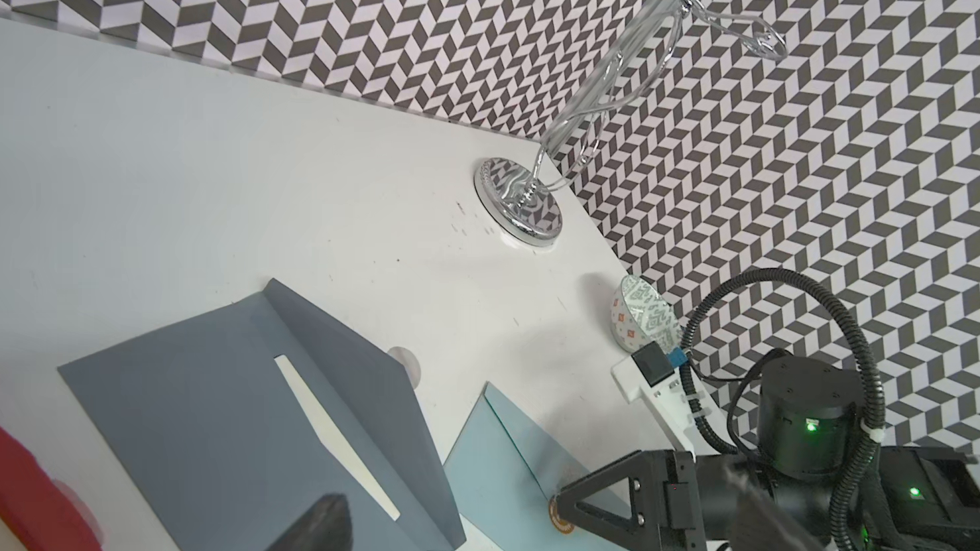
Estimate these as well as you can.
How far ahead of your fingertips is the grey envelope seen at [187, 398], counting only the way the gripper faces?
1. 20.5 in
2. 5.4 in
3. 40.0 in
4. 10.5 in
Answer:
2
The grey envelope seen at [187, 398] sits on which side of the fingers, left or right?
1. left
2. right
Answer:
1
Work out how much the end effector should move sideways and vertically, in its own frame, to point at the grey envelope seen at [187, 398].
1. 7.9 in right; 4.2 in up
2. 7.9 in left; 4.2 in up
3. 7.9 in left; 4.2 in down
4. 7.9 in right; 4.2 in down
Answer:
3
